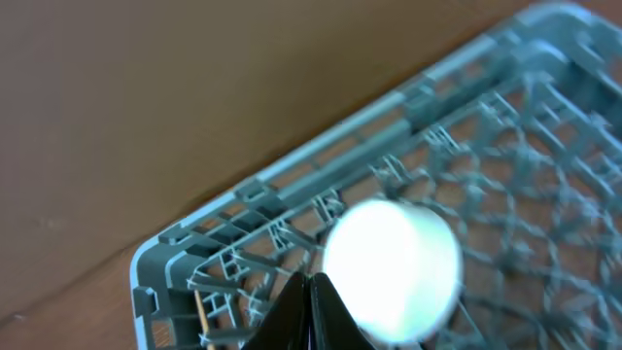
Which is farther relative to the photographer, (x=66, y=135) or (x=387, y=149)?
(x=387, y=149)

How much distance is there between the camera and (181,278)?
36.6 cm

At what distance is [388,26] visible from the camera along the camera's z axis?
0.337m

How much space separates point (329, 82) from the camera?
365mm

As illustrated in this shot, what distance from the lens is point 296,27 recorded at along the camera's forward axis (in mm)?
295

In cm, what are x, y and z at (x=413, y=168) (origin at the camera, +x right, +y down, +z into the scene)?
(12.0, -0.6, 35.8)

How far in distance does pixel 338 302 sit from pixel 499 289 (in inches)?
11.03

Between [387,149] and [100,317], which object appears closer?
[387,149]

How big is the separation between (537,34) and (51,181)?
498 mm

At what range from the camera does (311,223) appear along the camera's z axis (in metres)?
0.376

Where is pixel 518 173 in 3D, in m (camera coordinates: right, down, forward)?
(0.211, 0.000, 0.313)

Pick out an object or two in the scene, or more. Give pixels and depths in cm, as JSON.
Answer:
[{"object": "rack", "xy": [233, 208], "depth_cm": 34.2}, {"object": "pale bowl", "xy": [391, 267], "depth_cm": 24.0}]

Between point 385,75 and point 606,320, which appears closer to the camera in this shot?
point 606,320

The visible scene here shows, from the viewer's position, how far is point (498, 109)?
34.2 cm

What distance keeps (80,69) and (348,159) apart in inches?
9.75

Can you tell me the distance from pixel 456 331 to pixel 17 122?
0.419m

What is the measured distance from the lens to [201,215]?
0.317 m

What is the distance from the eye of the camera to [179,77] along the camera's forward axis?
286 mm
